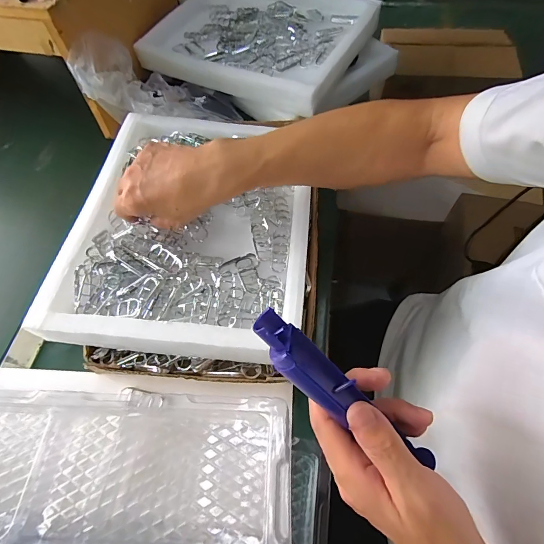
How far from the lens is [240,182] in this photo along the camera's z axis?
348 mm

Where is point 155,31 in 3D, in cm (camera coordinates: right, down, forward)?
(-21.7, -44.7, 65.5)

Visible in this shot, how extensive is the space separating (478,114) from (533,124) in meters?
0.05

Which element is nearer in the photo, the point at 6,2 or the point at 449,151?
the point at 449,151

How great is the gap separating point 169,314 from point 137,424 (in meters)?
0.11

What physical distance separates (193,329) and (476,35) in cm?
183.6

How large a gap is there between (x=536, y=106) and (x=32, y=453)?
0.51 m

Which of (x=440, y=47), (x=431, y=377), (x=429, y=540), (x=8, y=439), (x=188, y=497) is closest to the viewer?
(x=429, y=540)

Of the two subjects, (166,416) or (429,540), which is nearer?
(429,540)

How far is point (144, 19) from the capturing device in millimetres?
654

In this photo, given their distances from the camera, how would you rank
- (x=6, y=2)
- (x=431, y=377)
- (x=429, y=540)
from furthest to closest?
(x=6, y=2), (x=431, y=377), (x=429, y=540)

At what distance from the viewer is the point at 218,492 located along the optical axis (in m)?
0.30

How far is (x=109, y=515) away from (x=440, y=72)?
1870 mm

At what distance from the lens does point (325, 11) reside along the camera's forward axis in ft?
2.15

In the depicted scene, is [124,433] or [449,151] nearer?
[124,433]

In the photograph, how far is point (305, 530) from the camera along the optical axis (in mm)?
333

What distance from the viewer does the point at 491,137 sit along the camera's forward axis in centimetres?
29.4

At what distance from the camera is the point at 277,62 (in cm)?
59.9

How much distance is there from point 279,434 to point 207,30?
2.313ft

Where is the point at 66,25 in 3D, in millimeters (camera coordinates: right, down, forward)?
(-278, -332, 474)

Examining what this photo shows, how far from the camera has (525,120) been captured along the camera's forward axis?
27.3 centimetres

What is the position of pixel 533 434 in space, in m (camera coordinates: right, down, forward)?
(0.204, 0.126, 0.274)

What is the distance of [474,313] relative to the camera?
37.6 cm
